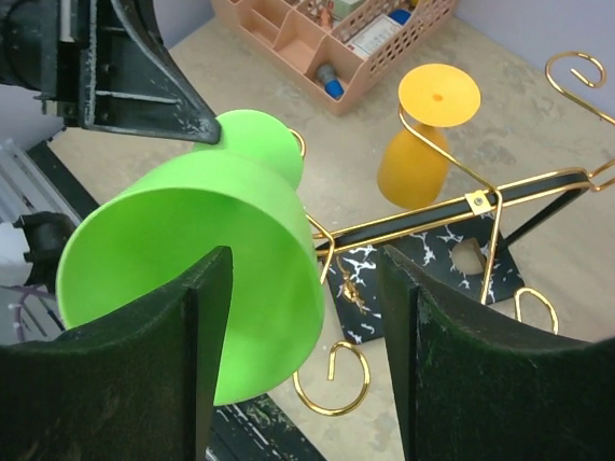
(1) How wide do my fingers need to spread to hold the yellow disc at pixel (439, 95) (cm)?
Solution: 7.5 cm.
